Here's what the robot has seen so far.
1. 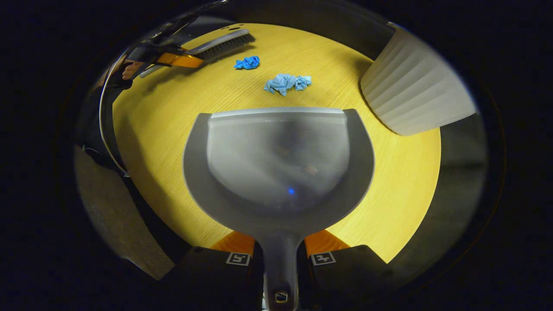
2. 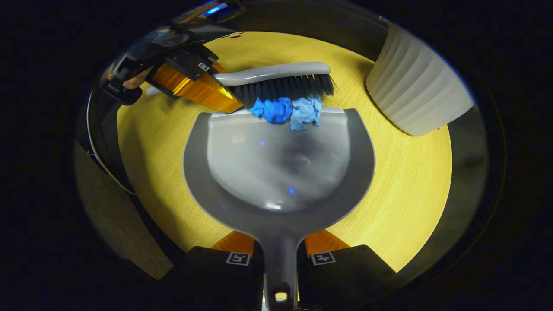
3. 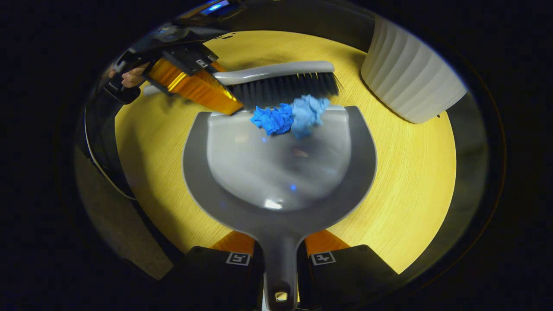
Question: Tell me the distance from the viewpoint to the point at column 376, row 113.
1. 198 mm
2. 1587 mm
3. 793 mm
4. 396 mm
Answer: 1

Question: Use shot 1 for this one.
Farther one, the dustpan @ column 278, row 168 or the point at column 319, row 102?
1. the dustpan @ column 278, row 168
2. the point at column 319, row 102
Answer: 2

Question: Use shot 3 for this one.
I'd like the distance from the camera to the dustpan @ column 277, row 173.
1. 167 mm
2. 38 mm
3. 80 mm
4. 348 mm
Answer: 1

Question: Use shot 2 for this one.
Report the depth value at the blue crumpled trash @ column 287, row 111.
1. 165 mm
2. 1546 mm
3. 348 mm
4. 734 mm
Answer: 1

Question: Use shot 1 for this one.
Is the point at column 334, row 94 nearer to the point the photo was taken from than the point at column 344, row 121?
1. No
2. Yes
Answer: 1

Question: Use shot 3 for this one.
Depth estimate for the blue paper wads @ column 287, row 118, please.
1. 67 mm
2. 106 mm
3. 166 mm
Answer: 3

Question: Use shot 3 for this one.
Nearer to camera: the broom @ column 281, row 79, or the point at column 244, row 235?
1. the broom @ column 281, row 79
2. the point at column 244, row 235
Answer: 2

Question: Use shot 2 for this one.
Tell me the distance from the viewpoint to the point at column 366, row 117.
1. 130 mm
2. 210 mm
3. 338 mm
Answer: 2

